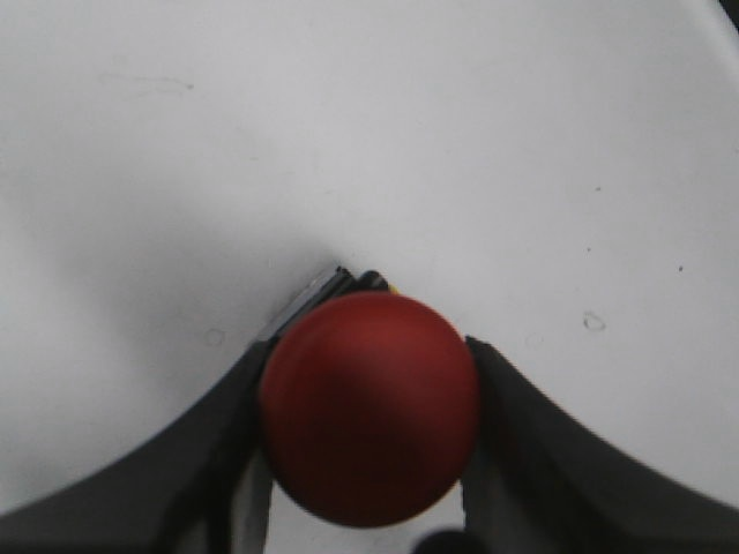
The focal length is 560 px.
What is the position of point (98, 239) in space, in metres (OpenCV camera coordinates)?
(-0.076, -0.003, 0.159)

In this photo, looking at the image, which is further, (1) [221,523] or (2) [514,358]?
(2) [514,358]

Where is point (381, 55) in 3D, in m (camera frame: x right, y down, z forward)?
(0.004, -0.062, 0.180)

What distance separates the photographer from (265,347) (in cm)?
12.0

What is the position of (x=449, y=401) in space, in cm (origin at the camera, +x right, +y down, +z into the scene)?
(1.4, 2.7, 10.1)

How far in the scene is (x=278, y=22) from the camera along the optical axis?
171mm

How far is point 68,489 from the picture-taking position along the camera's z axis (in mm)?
69

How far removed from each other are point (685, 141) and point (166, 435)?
203 mm

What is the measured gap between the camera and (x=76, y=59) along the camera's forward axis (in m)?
0.16

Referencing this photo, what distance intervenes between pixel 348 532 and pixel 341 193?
0.348 ft

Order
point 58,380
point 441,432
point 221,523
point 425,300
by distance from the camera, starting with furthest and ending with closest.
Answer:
point 425,300 → point 58,380 → point 441,432 → point 221,523

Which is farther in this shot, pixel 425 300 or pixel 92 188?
pixel 425 300

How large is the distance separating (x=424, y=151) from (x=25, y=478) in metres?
0.15

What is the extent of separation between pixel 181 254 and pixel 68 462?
0.212 feet

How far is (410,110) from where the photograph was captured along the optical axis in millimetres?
182

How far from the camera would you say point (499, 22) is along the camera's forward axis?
0.622 feet

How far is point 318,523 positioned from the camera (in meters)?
0.18

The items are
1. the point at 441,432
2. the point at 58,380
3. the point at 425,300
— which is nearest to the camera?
the point at 441,432

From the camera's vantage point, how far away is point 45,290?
156mm

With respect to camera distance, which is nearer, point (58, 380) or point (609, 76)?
point (58, 380)

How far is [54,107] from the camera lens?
0.16 meters

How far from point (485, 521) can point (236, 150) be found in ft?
0.39

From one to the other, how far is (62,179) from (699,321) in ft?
0.71
